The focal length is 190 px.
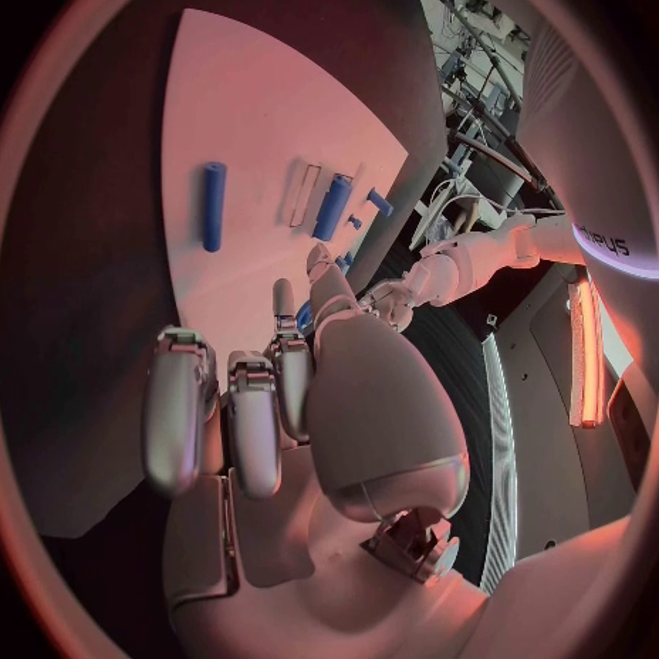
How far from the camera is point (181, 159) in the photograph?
7.2 cm

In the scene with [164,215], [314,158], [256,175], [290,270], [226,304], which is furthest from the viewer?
[290,270]

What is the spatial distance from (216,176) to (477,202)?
181.0 centimetres

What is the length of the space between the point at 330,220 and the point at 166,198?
0.15m

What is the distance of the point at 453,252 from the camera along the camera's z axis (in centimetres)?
34.6

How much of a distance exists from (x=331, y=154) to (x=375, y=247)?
442 mm

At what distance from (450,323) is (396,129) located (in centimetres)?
242.1

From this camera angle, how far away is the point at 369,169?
235 mm

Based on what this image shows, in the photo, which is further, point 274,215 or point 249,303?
point 249,303

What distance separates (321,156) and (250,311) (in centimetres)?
17.0

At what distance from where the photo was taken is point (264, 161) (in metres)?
0.12

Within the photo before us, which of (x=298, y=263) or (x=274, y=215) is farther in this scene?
(x=298, y=263)

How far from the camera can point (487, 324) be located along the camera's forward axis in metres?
2.52

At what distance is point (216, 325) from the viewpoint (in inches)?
7.60

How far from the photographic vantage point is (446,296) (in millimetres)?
350

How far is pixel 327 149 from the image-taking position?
156 mm

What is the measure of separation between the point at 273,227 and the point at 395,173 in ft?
0.91

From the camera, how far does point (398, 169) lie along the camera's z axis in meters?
0.31

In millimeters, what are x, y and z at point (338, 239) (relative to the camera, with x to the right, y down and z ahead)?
(16, -119, 303)

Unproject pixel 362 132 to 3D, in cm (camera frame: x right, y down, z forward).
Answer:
(3.9, -17.9, 17.2)

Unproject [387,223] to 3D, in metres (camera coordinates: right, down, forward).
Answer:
(0.165, -0.243, 0.503)

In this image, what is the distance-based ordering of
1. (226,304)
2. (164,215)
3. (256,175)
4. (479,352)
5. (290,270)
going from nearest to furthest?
1. (164,215)
2. (256,175)
3. (226,304)
4. (290,270)
5. (479,352)
